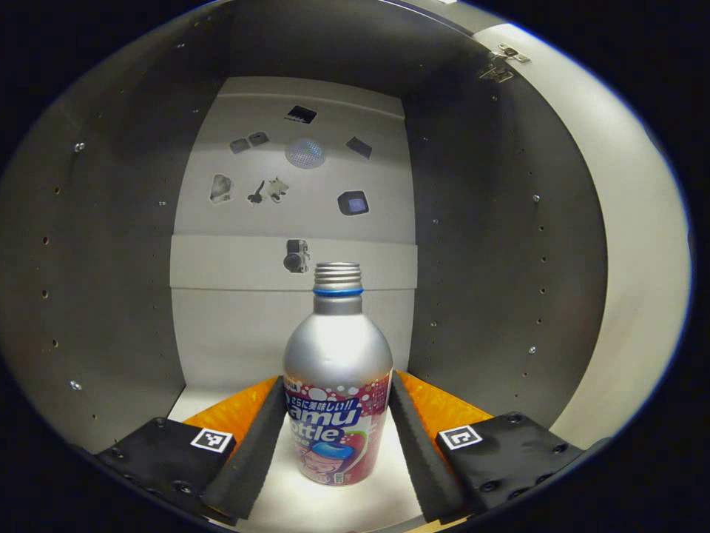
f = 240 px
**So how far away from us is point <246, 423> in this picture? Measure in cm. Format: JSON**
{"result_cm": 7.5}

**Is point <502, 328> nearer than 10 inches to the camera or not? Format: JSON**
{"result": true}

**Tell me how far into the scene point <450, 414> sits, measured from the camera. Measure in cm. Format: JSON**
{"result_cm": 8.3}

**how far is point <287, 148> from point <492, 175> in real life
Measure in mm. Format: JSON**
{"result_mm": 241}

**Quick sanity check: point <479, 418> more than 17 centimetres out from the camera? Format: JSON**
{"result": false}

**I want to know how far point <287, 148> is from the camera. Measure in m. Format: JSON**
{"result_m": 0.255}

